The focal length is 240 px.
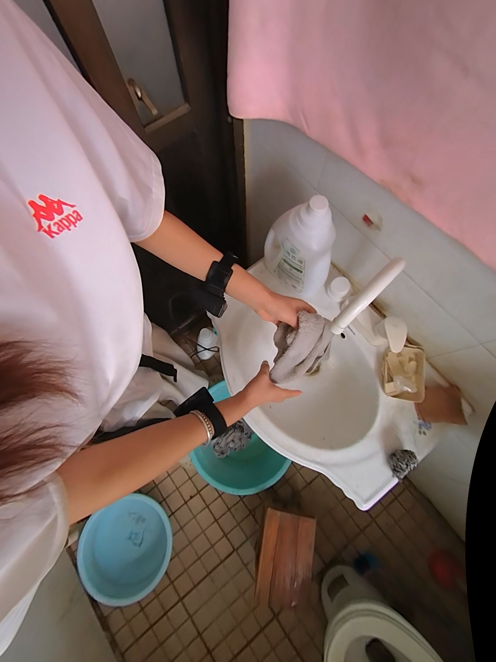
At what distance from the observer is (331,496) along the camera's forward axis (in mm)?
1126

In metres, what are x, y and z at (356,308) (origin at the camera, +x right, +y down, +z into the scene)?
(0.162, -0.033, 0.364)

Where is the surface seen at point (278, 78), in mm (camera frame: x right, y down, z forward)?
(49, -406, 394)

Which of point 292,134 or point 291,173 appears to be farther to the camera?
point 291,173

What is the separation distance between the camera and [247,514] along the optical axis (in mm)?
1146

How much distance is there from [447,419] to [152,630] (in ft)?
4.813

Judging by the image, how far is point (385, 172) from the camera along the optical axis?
37.7 centimetres

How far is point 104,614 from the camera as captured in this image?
42.77 inches

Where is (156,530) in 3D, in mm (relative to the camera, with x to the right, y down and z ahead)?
(-412, 901, 1105)

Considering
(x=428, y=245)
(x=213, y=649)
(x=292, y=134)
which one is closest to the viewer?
(x=428, y=245)

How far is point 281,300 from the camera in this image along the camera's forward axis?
413mm

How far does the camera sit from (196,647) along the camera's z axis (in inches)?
41.06

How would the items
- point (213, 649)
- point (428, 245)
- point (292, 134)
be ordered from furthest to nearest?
point (213, 649) → point (292, 134) → point (428, 245)

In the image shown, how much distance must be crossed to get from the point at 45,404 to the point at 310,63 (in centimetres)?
54.9

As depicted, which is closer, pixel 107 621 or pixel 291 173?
pixel 291 173

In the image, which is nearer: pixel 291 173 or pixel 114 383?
pixel 114 383

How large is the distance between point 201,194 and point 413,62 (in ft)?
1.992

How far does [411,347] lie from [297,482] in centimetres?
92.6

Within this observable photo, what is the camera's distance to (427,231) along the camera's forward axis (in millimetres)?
414

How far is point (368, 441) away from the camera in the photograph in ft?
1.789

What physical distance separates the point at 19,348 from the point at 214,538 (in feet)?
4.461

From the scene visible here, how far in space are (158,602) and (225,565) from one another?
32.4 centimetres

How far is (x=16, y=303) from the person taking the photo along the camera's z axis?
170mm
